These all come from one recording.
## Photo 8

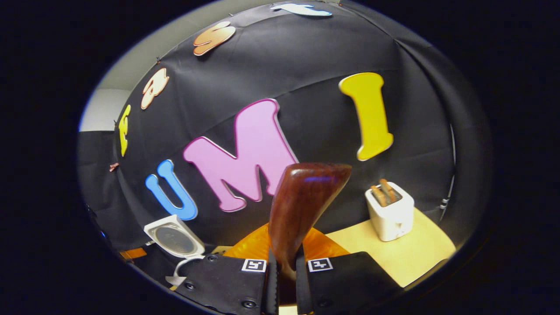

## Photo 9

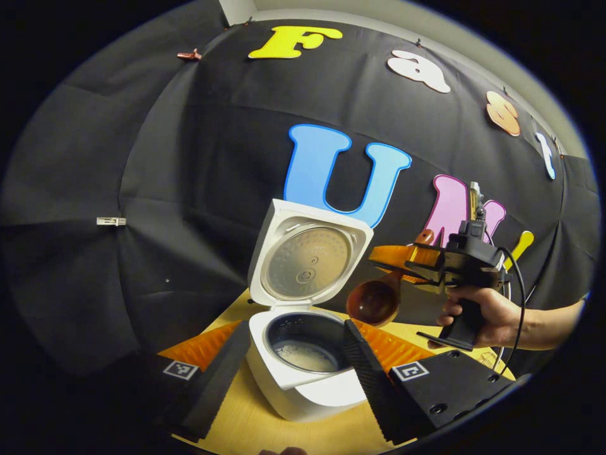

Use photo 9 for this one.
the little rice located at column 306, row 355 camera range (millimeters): 402
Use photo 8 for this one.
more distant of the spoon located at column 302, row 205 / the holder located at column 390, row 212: holder
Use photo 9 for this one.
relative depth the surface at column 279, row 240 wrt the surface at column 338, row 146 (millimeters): -140
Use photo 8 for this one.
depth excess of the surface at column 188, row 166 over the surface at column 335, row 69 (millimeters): 126
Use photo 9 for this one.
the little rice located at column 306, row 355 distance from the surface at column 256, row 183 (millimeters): 532
